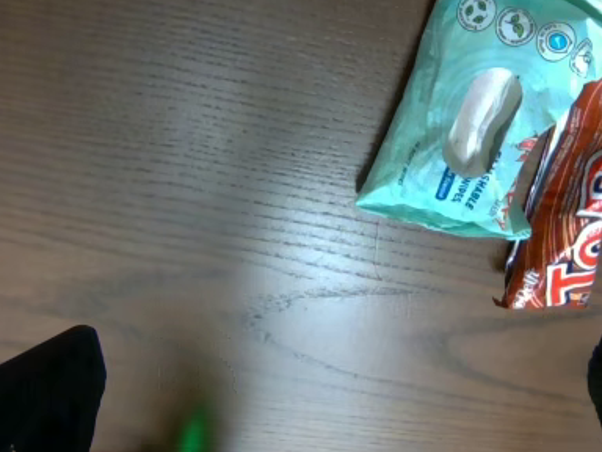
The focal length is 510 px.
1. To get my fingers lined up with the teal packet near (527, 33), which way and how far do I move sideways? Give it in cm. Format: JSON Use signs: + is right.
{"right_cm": 6.5}
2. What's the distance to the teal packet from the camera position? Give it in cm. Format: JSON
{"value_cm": 17.9}
